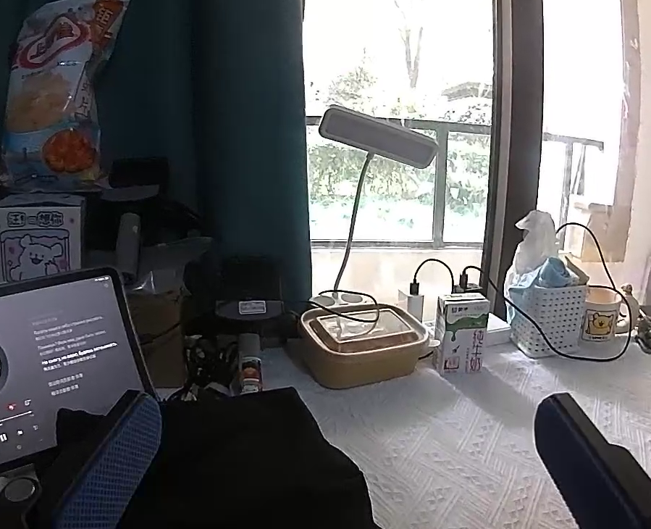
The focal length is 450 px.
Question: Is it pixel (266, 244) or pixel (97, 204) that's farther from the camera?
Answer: Pixel (266, 244).

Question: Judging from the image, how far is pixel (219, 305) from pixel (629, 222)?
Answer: ~240.7 centimetres.

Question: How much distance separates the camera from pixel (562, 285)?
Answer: ~57.9 centimetres.

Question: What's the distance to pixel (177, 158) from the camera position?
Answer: ~61.7 centimetres.

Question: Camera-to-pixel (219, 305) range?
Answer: ~52.9 centimetres.

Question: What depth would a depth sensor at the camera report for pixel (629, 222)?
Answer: ~207.1 centimetres.

